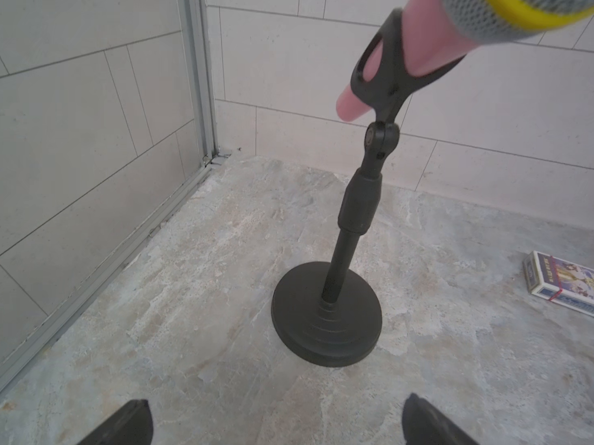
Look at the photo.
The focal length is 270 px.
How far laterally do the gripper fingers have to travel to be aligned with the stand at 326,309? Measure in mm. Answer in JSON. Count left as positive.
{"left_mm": -45}
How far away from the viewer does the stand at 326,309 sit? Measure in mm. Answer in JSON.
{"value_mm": 260}
